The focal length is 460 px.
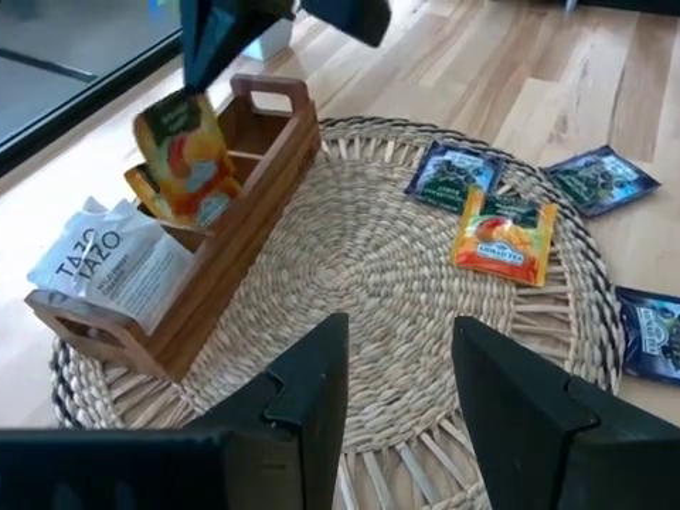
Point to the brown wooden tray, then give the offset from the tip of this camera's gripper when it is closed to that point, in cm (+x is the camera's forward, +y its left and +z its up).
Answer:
(216, 247), offset (19.2, 9.6, 2.5)

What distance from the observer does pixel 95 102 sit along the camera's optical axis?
0.515 meters

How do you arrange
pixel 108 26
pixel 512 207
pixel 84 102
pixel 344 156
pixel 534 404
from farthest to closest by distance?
pixel 108 26 > pixel 84 102 > pixel 344 156 > pixel 512 207 > pixel 534 404

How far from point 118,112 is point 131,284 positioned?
0.308 meters

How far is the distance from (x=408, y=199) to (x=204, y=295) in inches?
6.94

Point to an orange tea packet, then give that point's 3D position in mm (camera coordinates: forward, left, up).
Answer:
(190, 153), at (319, 101, 69)

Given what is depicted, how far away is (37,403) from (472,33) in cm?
56.0

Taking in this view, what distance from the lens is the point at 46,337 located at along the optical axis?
332mm

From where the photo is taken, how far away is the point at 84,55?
2386 mm

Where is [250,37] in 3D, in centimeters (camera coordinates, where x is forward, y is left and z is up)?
(29.6, 5.7, 13.8)

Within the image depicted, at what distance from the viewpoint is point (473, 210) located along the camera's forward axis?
0.354 metres

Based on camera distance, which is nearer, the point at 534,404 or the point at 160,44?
the point at 534,404

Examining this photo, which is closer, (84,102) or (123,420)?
(123,420)

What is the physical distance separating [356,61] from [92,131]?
0.959 feet

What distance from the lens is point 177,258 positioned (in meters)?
0.303

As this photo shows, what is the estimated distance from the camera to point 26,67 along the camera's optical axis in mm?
2353

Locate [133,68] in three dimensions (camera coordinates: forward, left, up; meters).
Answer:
(0.543, 0.237, 0.215)

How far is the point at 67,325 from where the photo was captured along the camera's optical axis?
278 millimetres

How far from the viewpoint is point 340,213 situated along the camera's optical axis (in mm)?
373
